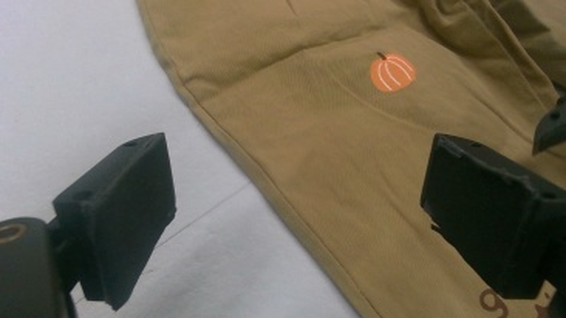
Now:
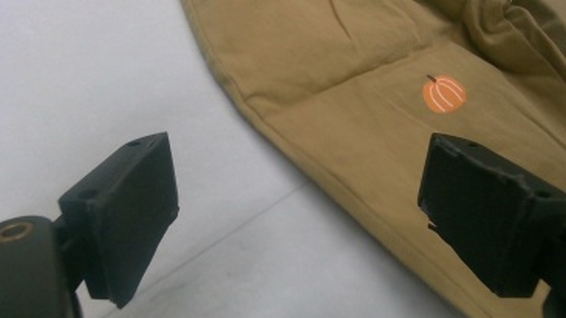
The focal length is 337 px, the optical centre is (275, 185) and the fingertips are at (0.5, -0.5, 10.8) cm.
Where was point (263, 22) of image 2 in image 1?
[208, 5]
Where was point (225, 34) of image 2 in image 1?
[169, 18]
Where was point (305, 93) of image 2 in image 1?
[245, 71]
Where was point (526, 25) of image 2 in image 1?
[481, 6]
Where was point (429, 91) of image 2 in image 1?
[377, 69]
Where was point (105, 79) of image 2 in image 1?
[69, 78]
